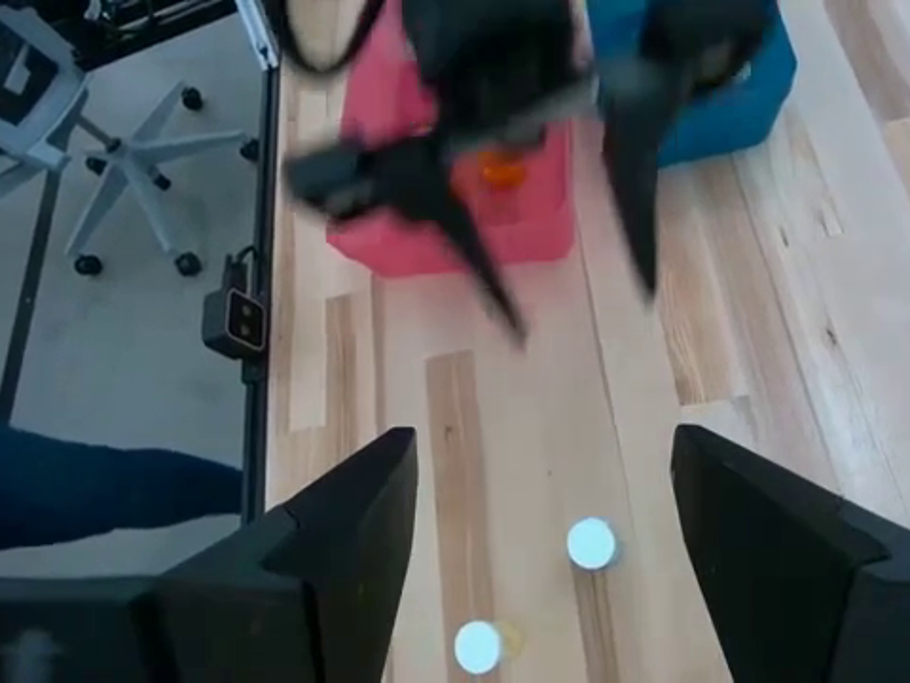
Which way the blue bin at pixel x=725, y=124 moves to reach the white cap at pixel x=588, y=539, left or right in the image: left.
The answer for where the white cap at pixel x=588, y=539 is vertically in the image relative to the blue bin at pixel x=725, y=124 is down.
